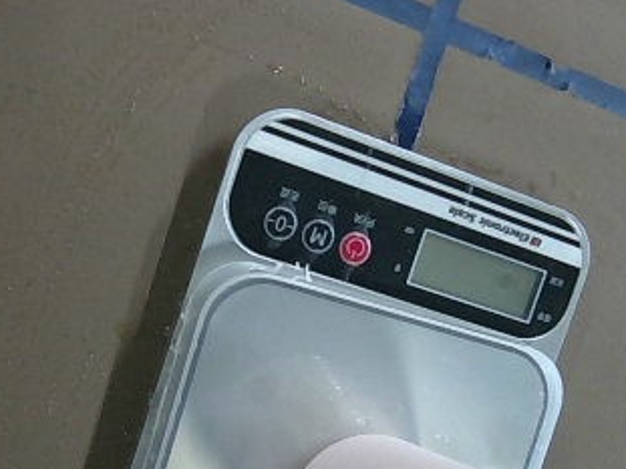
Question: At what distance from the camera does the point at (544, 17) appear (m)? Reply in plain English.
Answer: Measured from the camera, the point at (544, 17) is 0.37m away.

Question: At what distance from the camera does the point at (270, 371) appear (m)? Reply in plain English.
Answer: Measured from the camera, the point at (270, 371) is 0.32m away.

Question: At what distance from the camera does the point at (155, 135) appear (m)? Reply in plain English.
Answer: Measured from the camera, the point at (155, 135) is 0.33m away.

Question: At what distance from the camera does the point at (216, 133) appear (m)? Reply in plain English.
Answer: Measured from the camera, the point at (216, 133) is 0.34m away.

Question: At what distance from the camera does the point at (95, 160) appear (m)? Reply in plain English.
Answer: Measured from the camera, the point at (95, 160) is 0.33m away.

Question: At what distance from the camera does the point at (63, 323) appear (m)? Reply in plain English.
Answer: Measured from the camera, the point at (63, 323) is 0.33m away.

